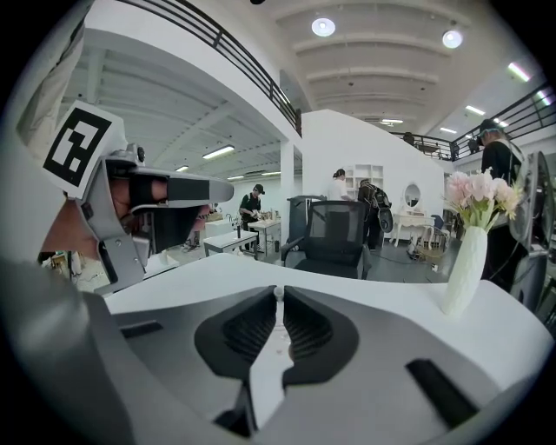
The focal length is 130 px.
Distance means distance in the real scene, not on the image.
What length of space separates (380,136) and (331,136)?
4.475 feet

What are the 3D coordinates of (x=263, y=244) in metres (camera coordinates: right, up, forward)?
(-0.424, -0.591, 3.373)

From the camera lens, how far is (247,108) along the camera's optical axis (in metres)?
1.63

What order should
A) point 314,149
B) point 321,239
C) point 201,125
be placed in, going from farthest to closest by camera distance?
point 314,149, point 201,125, point 321,239

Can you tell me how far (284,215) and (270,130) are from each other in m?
1.95

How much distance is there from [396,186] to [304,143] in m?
2.90

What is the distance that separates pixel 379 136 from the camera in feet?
8.75

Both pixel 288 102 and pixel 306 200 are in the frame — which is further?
pixel 288 102

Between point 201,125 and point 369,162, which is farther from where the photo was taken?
point 369,162

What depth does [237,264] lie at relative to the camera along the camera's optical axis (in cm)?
53.0

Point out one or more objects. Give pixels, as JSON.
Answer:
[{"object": "straw", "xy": [278, 295]}]

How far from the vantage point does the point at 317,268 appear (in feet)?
3.49

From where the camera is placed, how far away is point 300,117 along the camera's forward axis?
372.5cm

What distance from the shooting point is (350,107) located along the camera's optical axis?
5.22 meters

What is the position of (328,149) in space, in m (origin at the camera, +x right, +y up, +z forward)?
(1.391, 2.080, 3.337)

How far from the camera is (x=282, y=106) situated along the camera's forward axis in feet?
9.39

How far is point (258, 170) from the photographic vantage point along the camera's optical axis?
616.5 cm

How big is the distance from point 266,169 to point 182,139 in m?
3.94
